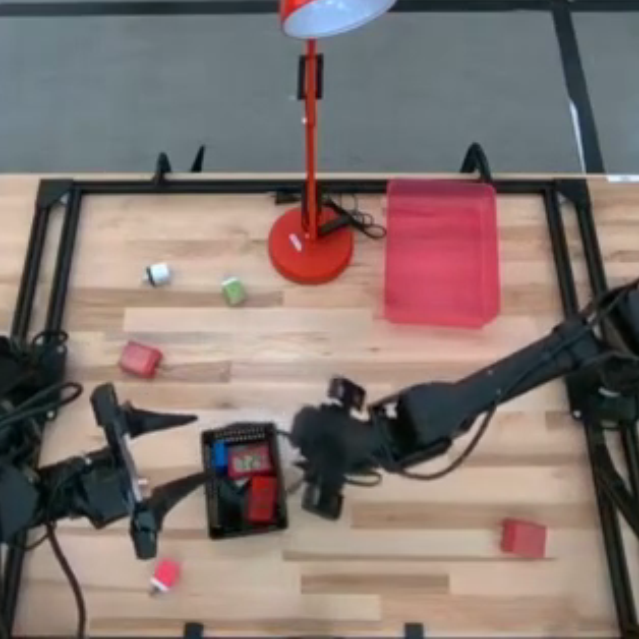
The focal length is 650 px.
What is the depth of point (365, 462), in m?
0.717
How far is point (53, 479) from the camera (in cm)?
64.1
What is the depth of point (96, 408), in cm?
63.7
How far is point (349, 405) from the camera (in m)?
0.875
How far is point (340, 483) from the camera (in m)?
0.841
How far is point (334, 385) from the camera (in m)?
0.872
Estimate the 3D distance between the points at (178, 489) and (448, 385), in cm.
30.9
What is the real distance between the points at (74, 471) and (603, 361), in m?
0.529
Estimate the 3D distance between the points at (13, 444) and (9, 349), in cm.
27.9
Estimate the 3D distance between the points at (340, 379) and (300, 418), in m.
0.100
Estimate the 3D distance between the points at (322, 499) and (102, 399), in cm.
31.7
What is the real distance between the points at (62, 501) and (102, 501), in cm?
7.1
